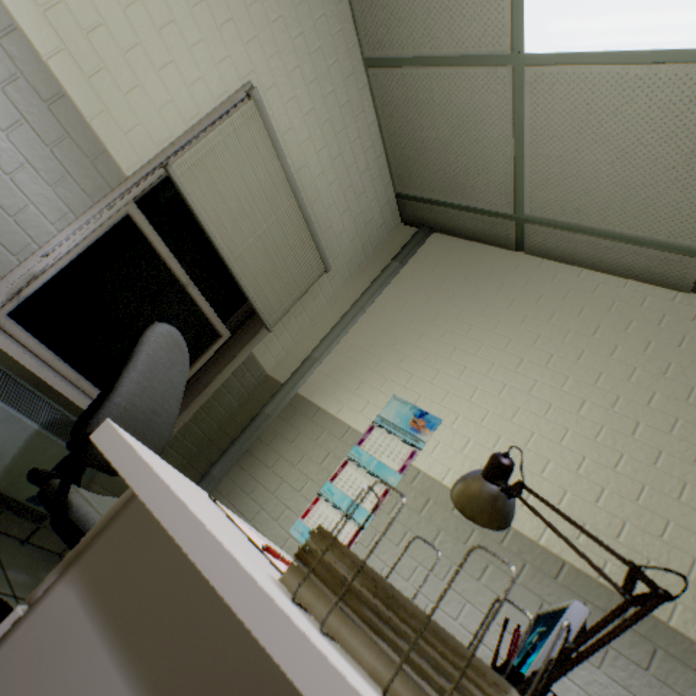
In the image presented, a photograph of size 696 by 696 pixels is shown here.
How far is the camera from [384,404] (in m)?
2.89

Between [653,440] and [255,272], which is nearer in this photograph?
[653,440]

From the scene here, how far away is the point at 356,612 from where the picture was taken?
1.93 ft

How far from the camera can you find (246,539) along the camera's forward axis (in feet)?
2.84

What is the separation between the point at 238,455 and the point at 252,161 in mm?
1761

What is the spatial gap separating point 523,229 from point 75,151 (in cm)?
266

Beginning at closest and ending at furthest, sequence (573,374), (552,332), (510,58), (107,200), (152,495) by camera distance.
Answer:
(152,495)
(107,200)
(510,58)
(573,374)
(552,332)

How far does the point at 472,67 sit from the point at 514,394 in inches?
70.6

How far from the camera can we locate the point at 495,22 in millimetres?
2261

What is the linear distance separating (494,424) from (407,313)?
998mm

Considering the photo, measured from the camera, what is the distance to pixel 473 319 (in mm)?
3096

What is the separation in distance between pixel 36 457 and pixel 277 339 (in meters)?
1.62

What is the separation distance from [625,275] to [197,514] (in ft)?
10.0

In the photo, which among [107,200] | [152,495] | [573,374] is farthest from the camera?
[573,374]

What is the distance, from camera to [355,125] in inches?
120

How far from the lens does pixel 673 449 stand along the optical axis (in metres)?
2.34

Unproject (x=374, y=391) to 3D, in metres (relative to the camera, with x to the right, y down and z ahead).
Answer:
(0.15, 0.27, 2.96)

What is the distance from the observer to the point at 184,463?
118 inches

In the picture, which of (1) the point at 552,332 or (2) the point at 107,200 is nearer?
(2) the point at 107,200

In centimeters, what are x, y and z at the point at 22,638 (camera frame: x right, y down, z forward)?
(-49, 44, 67)

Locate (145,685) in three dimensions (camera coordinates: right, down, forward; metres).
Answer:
(-0.26, 0.44, 0.59)

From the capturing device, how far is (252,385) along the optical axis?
3.22 m

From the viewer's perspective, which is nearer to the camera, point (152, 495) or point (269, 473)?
point (152, 495)
